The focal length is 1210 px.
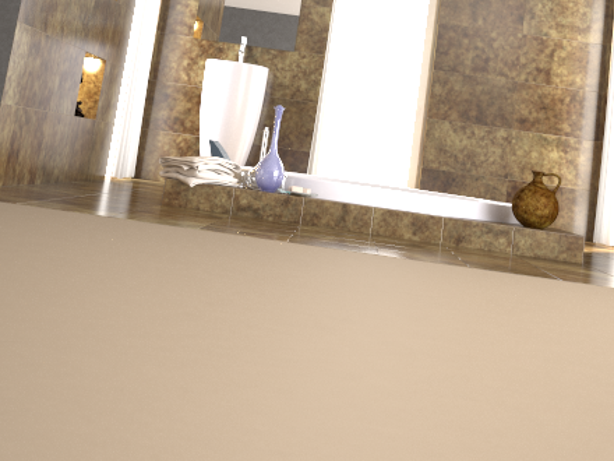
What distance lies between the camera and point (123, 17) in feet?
24.9

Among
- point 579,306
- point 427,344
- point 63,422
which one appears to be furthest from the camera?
point 579,306

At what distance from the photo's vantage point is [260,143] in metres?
9.12

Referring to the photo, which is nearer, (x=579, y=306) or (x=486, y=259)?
(x=579, y=306)

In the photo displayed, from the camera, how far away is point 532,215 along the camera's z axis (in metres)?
6.00

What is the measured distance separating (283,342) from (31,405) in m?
0.76

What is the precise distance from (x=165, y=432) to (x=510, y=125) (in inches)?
311

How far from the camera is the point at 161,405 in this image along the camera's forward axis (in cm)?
153

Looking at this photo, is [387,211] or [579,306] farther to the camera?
[387,211]

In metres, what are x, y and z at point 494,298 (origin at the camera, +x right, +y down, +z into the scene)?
(0.52, 0.18, 3.51)

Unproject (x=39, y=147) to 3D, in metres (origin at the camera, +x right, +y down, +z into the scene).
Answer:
(-1.32, -0.41, 6.15)

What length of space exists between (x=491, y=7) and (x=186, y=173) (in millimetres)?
3899

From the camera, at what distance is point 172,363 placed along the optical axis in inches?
71.3

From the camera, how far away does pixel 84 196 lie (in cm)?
574

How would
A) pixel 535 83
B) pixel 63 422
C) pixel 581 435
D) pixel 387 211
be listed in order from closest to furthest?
pixel 63 422, pixel 581 435, pixel 387 211, pixel 535 83

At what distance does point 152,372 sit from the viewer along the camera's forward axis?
1729 millimetres

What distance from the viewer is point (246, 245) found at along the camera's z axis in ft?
13.7

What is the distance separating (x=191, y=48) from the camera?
910 cm

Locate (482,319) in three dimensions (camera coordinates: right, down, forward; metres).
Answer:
(0.40, 0.19, 2.93)

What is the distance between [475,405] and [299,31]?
24.4 feet

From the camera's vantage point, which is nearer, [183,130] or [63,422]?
[63,422]

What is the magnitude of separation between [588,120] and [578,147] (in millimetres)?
209

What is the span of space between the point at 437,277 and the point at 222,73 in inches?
196
